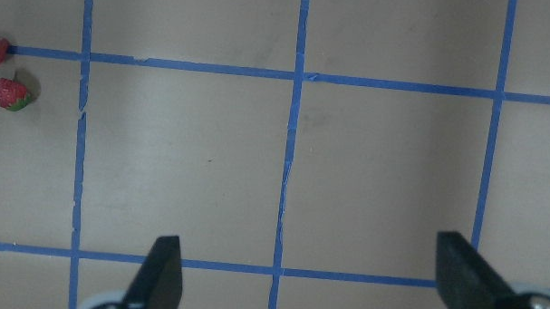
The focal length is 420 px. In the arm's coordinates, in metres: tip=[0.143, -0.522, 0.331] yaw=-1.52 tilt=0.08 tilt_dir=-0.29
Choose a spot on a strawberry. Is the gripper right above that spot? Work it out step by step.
Strawberry: pixel (12, 95)
Where the gripper would land: (280, 134)
Offset right in the picture ≈ -0.289 m
Offset up in the picture ≈ 0.053 m
Picture right, in the arm's axes = (cos(yaw), sin(yaw)) = (cos(-1.52), sin(-1.52)) = (0.051, -0.999)
Picture up, in the arm's axes = (-sin(yaw), cos(yaw)) = (0.999, 0.051)
Move = offset right × picture right + offset up × picture up = -0.289 × (0.051, -0.999) + 0.053 × (0.999, 0.051) = (0.038, 0.291) m
Target = tip + move = (0.143, -0.522) + (0.038, 0.291) = (0.181, -0.231) m
Distance to move = √(0.038² + 0.291²) = 0.293 m
Lined up (within 0.02 m)? 0.293 ≥ 0.02, so no
